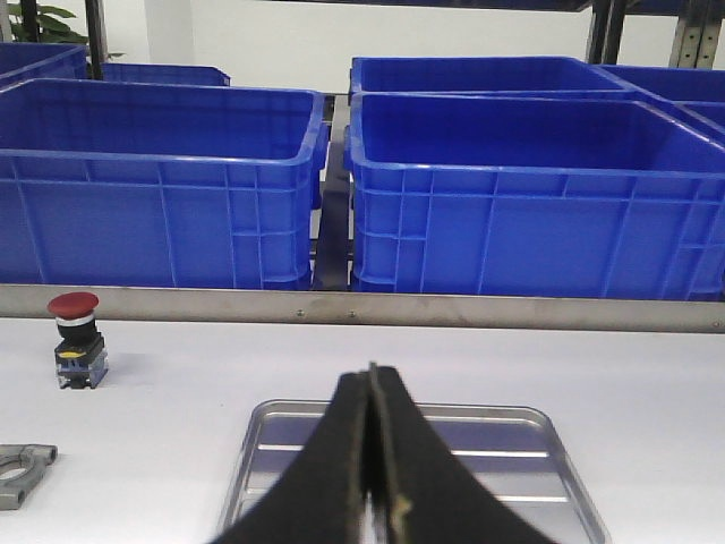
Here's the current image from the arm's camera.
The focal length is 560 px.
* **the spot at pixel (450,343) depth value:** 57.2cm
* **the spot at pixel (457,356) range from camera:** 54.8cm
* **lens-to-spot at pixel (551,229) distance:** 57.7cm
